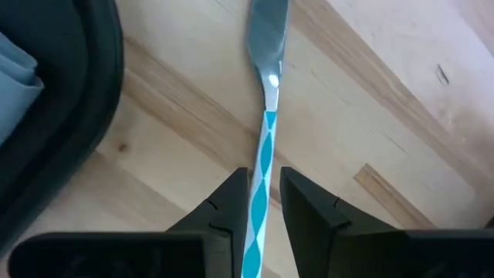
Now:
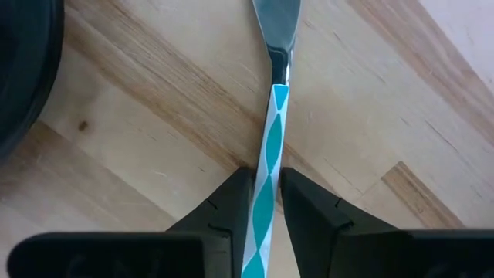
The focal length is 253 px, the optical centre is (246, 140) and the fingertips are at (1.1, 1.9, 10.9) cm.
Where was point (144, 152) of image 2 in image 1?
[170, 165]
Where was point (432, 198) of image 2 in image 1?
[393, 191]
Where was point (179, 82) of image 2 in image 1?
[197, 111]
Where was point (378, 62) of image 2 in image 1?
[344, 91]
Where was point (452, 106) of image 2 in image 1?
[400, 119]
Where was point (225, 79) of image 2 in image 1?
[230, 106]
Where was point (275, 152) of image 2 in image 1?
[267, 161]
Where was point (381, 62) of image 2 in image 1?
[347, 91]
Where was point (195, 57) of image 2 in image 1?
[210, 92]
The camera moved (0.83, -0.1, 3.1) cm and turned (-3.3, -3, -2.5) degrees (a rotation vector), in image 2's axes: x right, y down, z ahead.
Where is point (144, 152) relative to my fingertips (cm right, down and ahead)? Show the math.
Same point in image 1: (170, 165)
Lens distortion: small
Corrected for the turn = (170, 165) rotated by (3.3, 3, 2.5) degrees = (184, 147)
Parallax in x = 184 − 144 = 40 px
Pixels from centre = 184 − 246 = -62 px
Depth = (focal length × move right − pixels from centre × move ahead) / parallax = (253 × 0.83 − (-62) × 3.1) / 40 = (209.99 − (-192.2)) / 40 = 402.19 / 40 = 10.1 cm
Right of the camera = (x − centre x) × depth / focal length = (144 − 246) × 10.1 / 253 = -4.1 cm
Down from the camera = (y − centre y) × depth / focal length = (152 − 140) × 10.1 / 253 = 0.5 cm
Offset = (right, down, depth) − fingertips = (-4.1, 0.5, 10.1) − (1.1, 1.9, 10.9) = (-5.2, -1.4, -0.8) cm
Is that point where the fingertips would close? no
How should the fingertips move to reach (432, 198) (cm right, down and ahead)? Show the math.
Same point in image 1: (393, 191)
Lens distortion: small
Corrected for the turn = (393, 191) rotated by (3.3, 3, 2.5) degrees = (407, 184)
Parallax in x = 407 − 432 = -25 px
Pixels from centre = 407 − 246 = 161 px
Depth = (focal length × move right − pixels from centre × move ahead) / parallax = (253 × 0.83 − 161 × 3.1) / (-25) = (209.99 − 499.1) / (-25) = -289.11 / (-25) = 11.6 cm
Right of the camera ≈ 8.7 cm
Down from the camera ≈ 2.7 cm
Offset = (right, down, depth) − fingertips = (8.7, 2.7, 11.6) − (1.1, 1.9, 10.9) = (7.6, 0.8, 0.7) cm
Is that point where the fingertips would close? no
